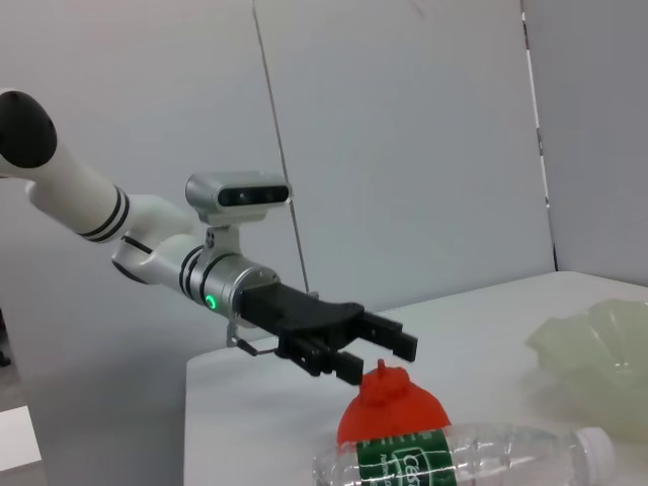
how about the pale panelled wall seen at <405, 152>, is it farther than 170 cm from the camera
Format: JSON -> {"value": false}
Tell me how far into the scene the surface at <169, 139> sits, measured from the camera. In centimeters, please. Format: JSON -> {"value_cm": 83.7}
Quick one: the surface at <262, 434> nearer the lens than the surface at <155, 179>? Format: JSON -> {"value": true}
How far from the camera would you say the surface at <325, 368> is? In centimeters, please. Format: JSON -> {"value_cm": 45.5}
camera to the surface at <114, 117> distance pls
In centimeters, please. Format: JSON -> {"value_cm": 81.6}
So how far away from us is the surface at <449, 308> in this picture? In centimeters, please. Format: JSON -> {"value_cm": 88.3}
